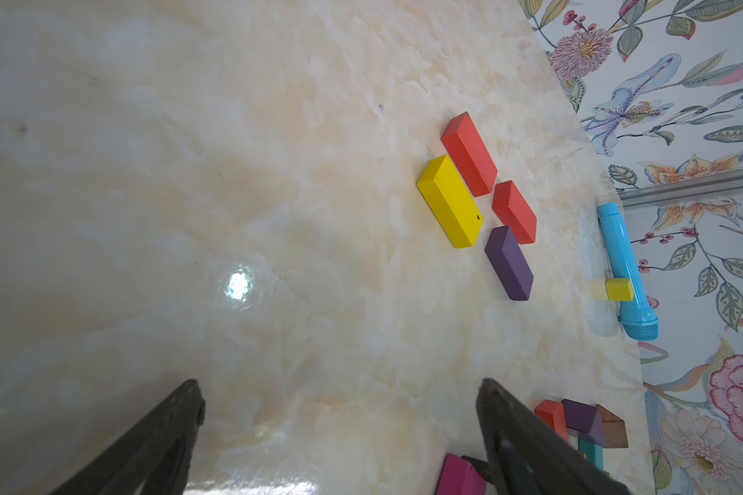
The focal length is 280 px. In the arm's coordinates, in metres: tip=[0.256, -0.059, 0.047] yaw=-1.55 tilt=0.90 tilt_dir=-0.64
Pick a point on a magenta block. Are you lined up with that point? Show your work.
Magenta block: at (461, 469)
Where the gripper would land if lowered straight down: (288, 372)
Error right in the picture ≈ 0.112 m
Error up in the picture ≈ -0.065 m
Picture right, in the arm's axes = (cos(yaw), sin(yaw)) = (cos(-1.55), sin(-1.55)) = (0.021, -1.000)
Picture up, in the arm's axes = (-sin(yaw), cos(yaw)) = (1.000, 0.021)
Move = error right × picture right + error up × picture up = 0.112 × (0.021, -1.000) + (-0.065) × (1.000, 0.021) = (-0.063, -0.113) m
Goal = tip + move = (0.256, -0.059) + (-0.063, -0.113) = (0.193, -0.172) m
Length of the move = √((-0.063)² + (-0.113)²) = 0.129 m
Lined up (within 0.02 m)? 0.129 ≥ 0.02, so no
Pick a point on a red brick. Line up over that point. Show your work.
Red brick: at (461, 139)
Where the gripper would land if lowered straight down: (288, 372)
Error right in the picture ≈ 0.134 m
Error up in the picture ≈ 0.142 m
Picture right, in the arm's axes = (cos(yaw), sin(yaw)) = (cos(-1.55), sin(-1.55)) = (0.021, -1.000)
Picture up, in the arm's axes = (-sin(yaw), cos(yaw)) = (1.000, 0.021)
Move = error right × picture right + error up × picture up = 0.134 × (0.021, -1.000) + 0.142 × (1.000, 0.021) = (0.145, -0.131) m
Goal = tip + move = (0.256, -0.059) + (0.145, -0.131) = (0.401, -0.190) m
Length of the move = √(0.145² + (-0.131)²) = 0.195 m
Already lined up (within 0.02 m)? 0.195 ≥ 0.02, so no
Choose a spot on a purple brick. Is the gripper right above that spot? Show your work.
Purple brick: at (503, 250)
Where the gripper would land if lowered straight down: (288, 372)
Error right in the picture ≈ 0.188 m
Error up in the picture ≈ 0.065 m
Picture right, in the arm's axes = (cos(yaw), sin(yaw)) = (cos(-1.55), sin(-1.55)) = (0.021, -1.000)
Picture up, in the arm's axes = (-sin(yaw), cos(yaw)) = (1.000, 0.021)
Move = error right × picture right + error up × picture up = 0.188 × (0.021, -1.000) + 0.065 × (1.000, 0.021) = (0.069, -0.187) m
Goal = tip + move = (0.256, -0.059) + (0.069, -0.187) = (0.325, -0.246) m
Length of the move = √(0.069² + (-0.187)²) = 0.199 m
Lined up (within 0.02 m)? 0.199 ≥ 0.02, so no
